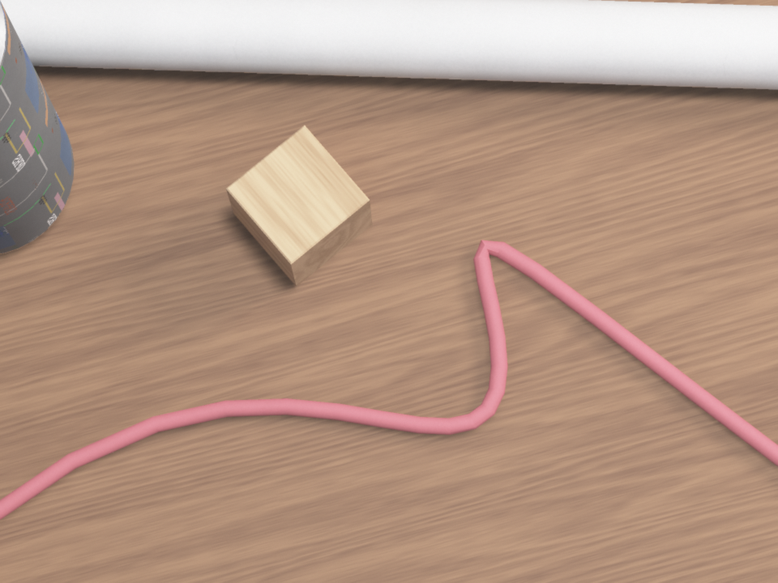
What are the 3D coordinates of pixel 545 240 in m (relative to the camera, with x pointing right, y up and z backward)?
(0.047, 0.015, -0.778)

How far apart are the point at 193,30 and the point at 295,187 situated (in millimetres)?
58

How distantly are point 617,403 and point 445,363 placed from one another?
5.2 cm

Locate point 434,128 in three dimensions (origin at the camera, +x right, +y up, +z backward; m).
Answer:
(0.014, 0.049, -0.787)

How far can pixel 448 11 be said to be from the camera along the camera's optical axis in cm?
76.9

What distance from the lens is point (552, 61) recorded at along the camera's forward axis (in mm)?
768

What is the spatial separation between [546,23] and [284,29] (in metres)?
0.077

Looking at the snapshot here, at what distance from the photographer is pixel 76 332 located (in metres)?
0.775

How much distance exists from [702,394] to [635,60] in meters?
0.100

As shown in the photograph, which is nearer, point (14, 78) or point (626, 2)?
point (14, 78)

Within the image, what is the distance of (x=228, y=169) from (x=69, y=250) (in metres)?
0.053

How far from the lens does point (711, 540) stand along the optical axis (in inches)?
29.82

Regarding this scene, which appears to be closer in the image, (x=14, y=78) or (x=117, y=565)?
(x=14, y=78)

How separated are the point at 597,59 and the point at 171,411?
0.163 meters

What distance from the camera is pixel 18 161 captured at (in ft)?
2.338

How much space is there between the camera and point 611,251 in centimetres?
77.7

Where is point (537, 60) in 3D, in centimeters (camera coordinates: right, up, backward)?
(4.4, 6.8, -76.8)

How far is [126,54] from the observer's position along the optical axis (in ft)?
2.537

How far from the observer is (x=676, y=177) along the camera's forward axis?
0.782 m

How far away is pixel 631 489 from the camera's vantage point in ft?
2.498
